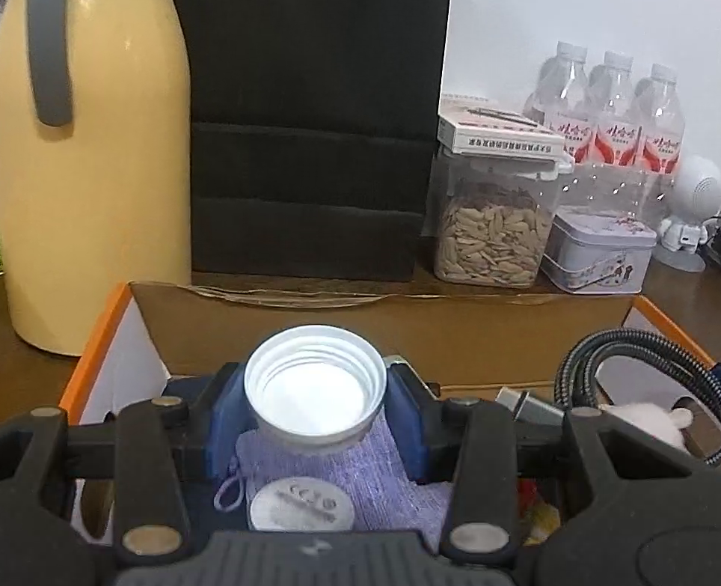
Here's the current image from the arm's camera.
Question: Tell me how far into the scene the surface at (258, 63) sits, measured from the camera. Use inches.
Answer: Somewhere near 16.0in.

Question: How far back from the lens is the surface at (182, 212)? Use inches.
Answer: I'd say 14.1in.

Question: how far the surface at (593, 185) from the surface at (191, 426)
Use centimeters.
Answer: I get 54.5cm.

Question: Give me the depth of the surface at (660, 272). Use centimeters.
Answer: Looks like 57.8cm.

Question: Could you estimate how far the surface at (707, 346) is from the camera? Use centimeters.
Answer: 44.0cm.

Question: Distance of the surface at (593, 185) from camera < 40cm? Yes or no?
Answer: no

